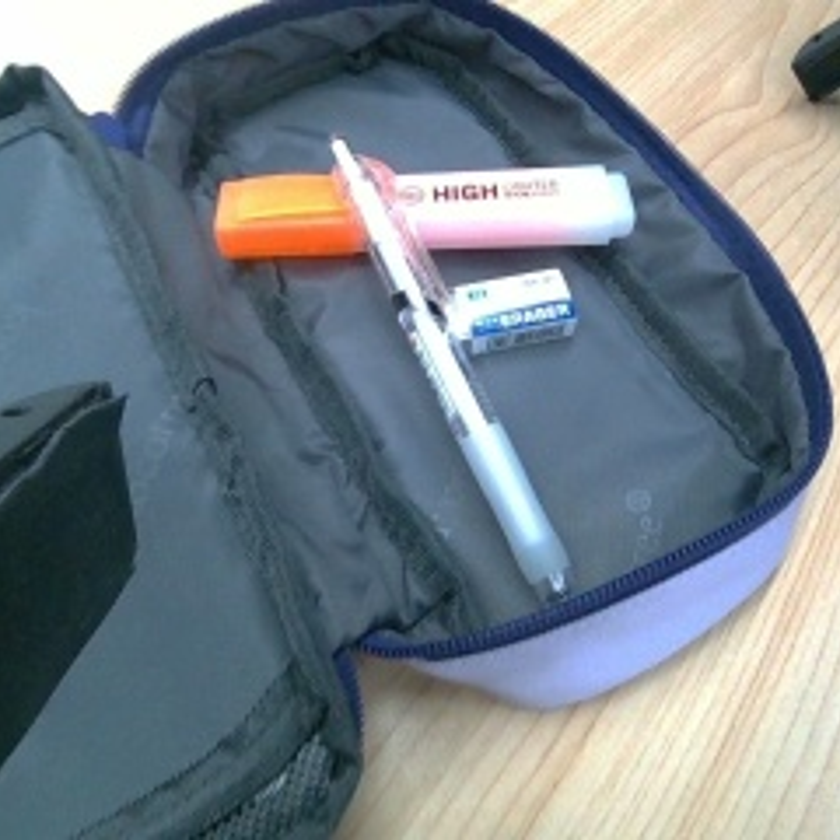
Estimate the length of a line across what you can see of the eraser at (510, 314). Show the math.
Physical span ≈ 2.0 cm
Edge pixels: (502, 276), (517, 345)
Span in the image = sqrt((517 - 502)^2 + (345 - 276)^2) = 71 px
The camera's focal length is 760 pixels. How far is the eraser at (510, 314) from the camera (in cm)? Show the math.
Distance from the camera = focal length * physical span / span in the image = 760 * 2.0 / 71 = 21.4 cm
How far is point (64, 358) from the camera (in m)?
0.180
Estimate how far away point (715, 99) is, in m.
0.287
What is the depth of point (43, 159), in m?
0.199
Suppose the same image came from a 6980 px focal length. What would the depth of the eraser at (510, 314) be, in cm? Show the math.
Distance from the camera = focal length * physical span / span in the image = 6980 * 2.0 / 71 = 196.6 cm
